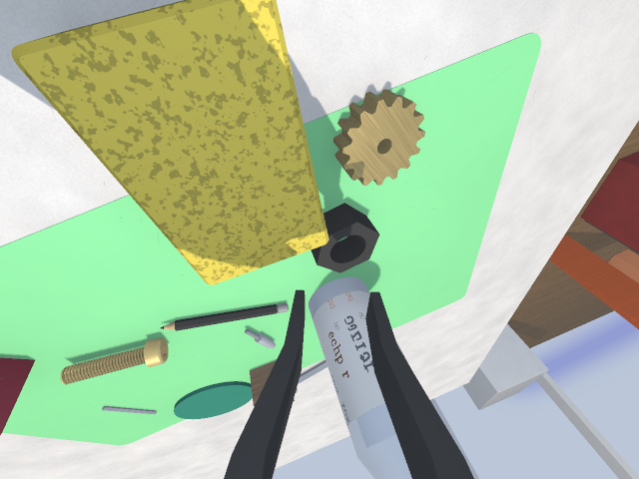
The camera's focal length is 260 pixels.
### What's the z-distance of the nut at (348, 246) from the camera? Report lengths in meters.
0.184 meters or so.

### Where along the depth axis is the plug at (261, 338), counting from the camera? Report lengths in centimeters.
Roughly 23.4 centimeters.

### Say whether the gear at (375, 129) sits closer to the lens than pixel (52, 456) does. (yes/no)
yes

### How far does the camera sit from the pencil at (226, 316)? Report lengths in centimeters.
The depth is 20.0 centimeters.

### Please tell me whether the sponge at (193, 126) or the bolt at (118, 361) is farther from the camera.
It would be the bolt.

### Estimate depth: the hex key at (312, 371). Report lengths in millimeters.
I'd estimate 328 millimeters.

